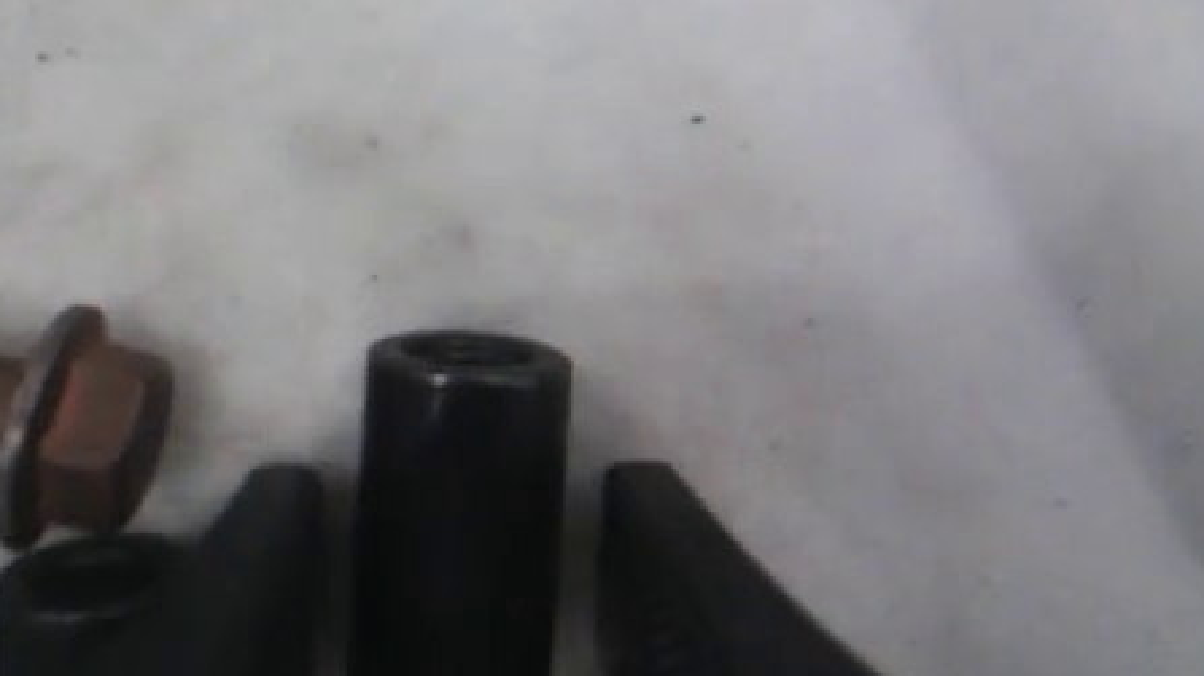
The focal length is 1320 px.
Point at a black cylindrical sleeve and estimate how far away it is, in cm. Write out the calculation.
Pixel: (459, 580)
Edges: (350, 548), (560, 561)
Apparent size = √((560 − 350)² + (561 − 548)²) = 210 px
Physical size ≈ 1.7 cm
Distance from the camera = focal length × physical size ÷ apparent size = 1320 × 1.7 ÷ 210 = 10.7 cm
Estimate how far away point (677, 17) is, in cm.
11.8
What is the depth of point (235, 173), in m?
0.12
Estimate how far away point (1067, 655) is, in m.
0.13
